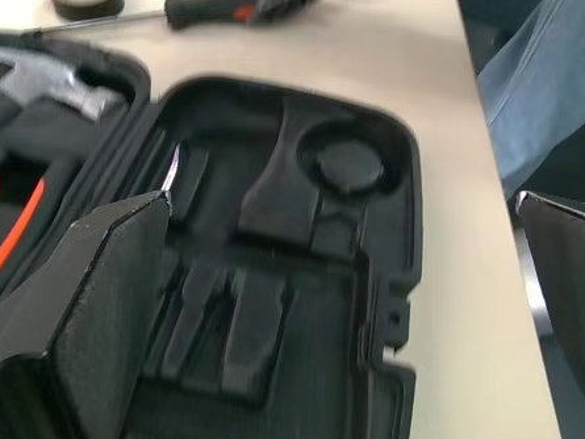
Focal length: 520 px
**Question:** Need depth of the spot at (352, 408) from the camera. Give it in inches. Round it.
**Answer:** 8 inches

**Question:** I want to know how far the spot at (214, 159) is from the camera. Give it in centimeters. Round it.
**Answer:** 26 centimeters

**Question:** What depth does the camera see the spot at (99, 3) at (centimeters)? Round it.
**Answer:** 34 centimeters

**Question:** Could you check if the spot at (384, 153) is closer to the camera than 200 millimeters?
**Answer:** no

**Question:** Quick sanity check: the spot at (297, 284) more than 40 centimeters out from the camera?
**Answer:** no

